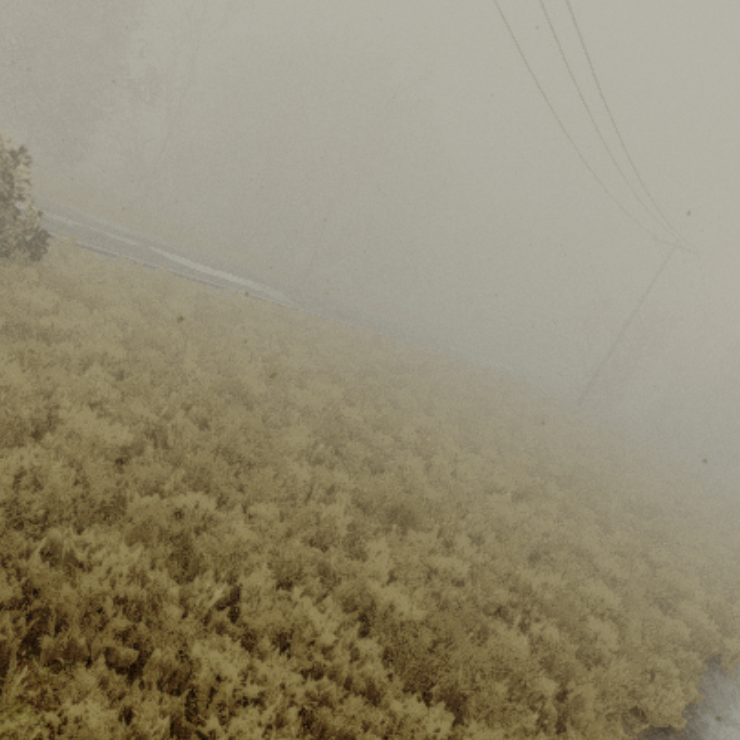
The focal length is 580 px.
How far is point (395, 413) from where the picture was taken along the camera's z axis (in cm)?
1565

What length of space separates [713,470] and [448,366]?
23904mm

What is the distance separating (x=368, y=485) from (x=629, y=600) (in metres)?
5.10

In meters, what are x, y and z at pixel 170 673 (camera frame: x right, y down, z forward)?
(-1.61, 2.46, 4.35)

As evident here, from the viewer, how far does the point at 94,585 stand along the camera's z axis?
4.22 m

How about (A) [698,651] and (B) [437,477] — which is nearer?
(A) [698,651]

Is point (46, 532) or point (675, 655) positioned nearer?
point (46, 532)

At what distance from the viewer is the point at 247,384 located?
11216mm

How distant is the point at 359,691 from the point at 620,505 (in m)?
14.0

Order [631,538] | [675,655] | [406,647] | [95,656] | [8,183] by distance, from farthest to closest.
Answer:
1. [631,538]
2. [8,183]
3. [675,655]
4. [406,647]
5. [95,656]

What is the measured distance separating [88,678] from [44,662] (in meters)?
0.62

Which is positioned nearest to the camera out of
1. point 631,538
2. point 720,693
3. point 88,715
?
point 88,715

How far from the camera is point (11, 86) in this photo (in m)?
28.6

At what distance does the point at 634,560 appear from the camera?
13.1 meters

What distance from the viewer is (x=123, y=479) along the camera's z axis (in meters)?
6.21

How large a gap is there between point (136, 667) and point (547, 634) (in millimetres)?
5049

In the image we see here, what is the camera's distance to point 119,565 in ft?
15.4

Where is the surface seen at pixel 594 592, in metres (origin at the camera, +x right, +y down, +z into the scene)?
(3.49, 3.52, 9.06)

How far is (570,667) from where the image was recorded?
24.4 ft

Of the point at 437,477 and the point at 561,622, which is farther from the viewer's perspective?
the point at 437,477
